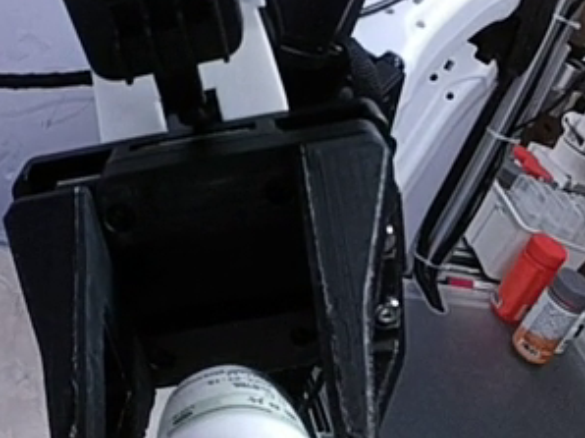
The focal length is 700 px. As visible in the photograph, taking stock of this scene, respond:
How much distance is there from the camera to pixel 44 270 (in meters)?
0.145

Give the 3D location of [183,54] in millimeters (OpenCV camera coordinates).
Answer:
(-23, -34, 141)

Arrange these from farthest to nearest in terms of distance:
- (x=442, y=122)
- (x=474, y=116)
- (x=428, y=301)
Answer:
1. (x=428, y=301)
2. (x=474, y=116)
3. (x=442, y=122)

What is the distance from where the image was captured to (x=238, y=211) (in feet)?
0.533

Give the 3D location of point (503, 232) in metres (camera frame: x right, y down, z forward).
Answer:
(0.276, 0.021, 0.883)

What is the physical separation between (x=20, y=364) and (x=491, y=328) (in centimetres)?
54.4

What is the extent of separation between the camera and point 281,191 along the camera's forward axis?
0.529 feet

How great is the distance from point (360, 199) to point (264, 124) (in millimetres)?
37

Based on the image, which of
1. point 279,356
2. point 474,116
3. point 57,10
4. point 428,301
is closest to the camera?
point 279,356

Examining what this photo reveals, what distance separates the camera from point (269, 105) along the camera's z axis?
0.181 m

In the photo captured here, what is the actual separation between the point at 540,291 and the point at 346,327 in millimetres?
741

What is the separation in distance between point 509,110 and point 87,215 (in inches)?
25.62

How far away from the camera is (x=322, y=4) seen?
0.245 meters

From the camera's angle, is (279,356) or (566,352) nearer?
(279,356)

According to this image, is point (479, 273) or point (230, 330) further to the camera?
point (479, 273)

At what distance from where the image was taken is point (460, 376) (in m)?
0.710

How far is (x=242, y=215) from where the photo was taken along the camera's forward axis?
16.3cm

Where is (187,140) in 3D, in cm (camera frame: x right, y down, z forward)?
(-2.6, -1.9, 17.0)

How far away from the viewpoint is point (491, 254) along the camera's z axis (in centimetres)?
90.6

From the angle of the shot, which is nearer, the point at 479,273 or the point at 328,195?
the point at 328,195

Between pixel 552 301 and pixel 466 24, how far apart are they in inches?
18.37

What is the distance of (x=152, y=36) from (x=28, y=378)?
1.421 feet

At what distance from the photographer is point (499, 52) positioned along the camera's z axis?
0.454 metres
